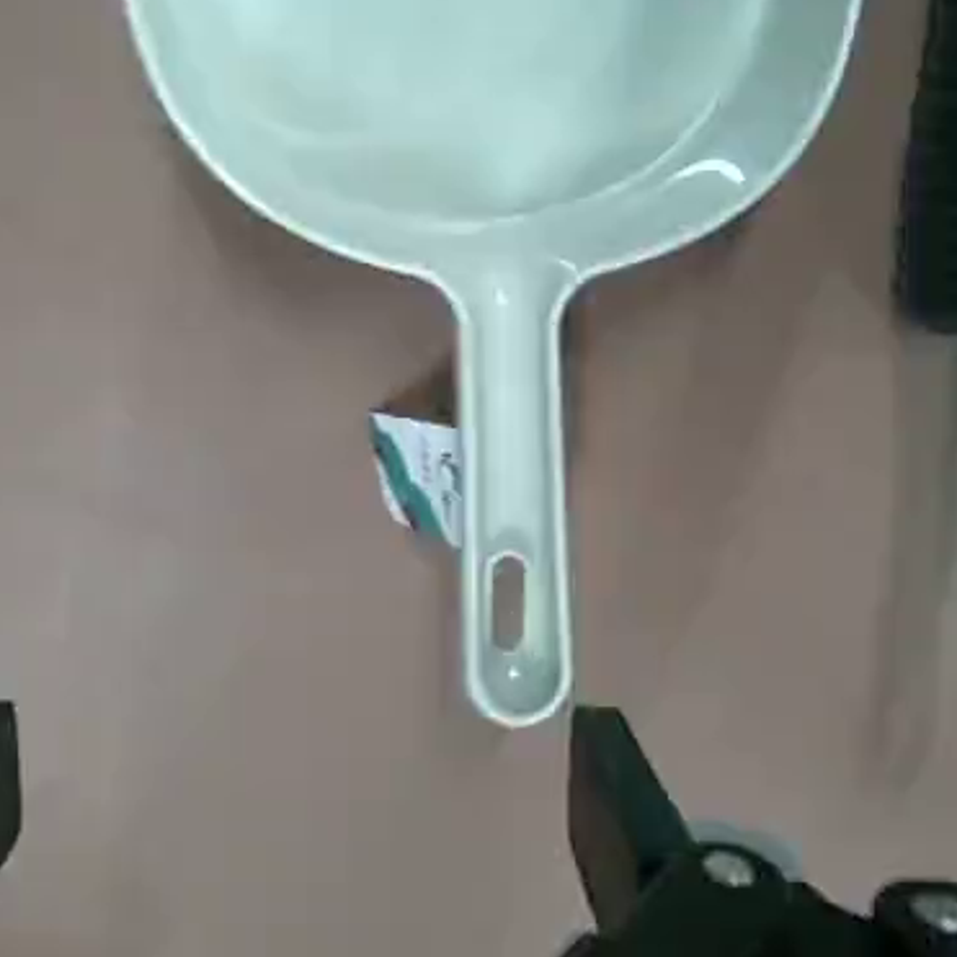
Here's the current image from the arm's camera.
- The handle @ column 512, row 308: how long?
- 0.133 m
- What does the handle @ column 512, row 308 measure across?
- 0.028 m
